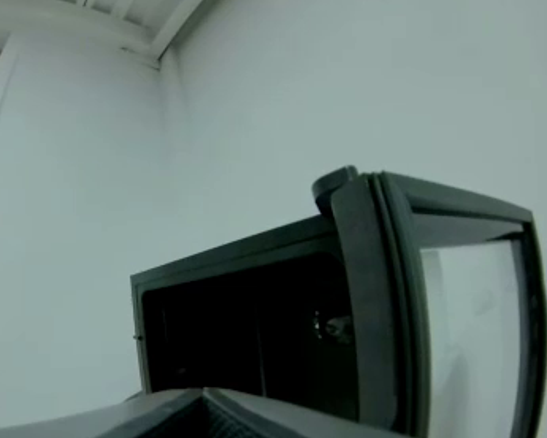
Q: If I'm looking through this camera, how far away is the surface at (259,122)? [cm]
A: 99.8 cm.
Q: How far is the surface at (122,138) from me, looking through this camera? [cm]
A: It's about 109.5 cm away.
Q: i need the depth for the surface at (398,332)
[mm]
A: Estimated at 120 mm.
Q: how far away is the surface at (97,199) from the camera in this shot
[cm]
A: Approximately 88.3 cm.
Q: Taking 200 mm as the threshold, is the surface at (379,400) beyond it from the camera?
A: no
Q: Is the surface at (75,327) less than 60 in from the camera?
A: yes
